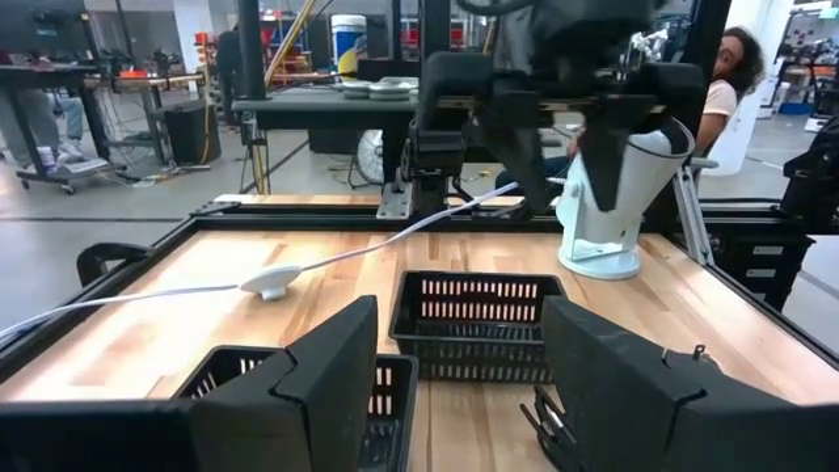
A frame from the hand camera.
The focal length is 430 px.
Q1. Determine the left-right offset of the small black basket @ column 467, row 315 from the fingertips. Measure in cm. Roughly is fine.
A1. 3 centimetres to the right.

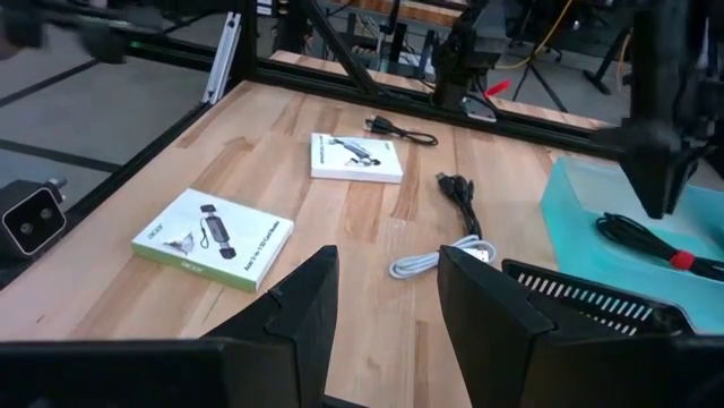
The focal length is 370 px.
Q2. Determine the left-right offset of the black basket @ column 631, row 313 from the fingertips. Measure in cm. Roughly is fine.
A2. 22 centimetres to the right.

